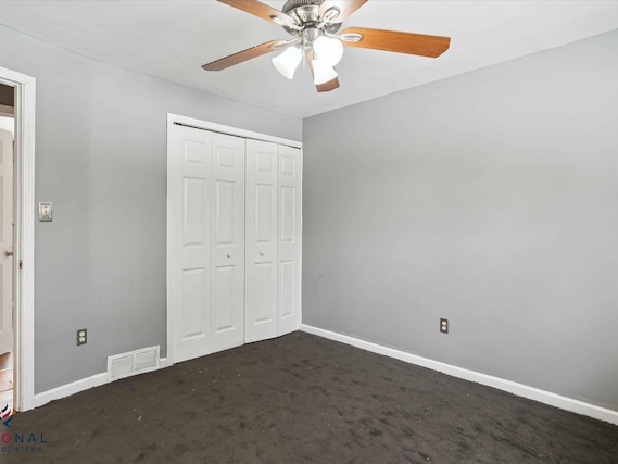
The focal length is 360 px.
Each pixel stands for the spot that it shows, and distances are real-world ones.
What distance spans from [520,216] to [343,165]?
1675 millimetres

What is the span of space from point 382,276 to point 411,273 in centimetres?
29

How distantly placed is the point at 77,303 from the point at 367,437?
214cm

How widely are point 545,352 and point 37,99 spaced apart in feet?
12.6

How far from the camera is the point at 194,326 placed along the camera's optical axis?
3.16 meters

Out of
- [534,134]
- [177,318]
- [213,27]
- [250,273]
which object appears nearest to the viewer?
[213,27]

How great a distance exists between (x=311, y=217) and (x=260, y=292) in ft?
3.29

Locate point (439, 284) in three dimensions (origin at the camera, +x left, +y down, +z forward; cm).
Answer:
(-109, 44, 304)

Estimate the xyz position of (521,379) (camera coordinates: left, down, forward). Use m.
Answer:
(-1.54, 1.07, 2.65)

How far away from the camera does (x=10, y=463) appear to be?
68.7 inches

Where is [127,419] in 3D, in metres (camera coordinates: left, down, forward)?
(1.12, 1.16, 2.16)

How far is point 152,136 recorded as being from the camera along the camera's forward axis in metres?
2.85

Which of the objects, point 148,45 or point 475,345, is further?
point 475,345

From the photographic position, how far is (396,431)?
2.15m

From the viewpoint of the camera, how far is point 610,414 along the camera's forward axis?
230cm

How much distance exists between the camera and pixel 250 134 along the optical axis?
3.55 metres

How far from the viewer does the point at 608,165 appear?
2.31 metres

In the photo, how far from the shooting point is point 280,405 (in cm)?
240

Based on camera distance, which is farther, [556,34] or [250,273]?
[250,273]

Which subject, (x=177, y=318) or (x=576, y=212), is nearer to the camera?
(x=576, y=212)

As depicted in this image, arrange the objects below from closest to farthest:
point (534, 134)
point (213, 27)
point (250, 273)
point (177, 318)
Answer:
point (213, 27), point (534, 134), point (177, 318), point (250, 273)

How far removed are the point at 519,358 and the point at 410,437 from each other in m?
1.13

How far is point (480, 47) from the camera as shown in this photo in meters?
2.44
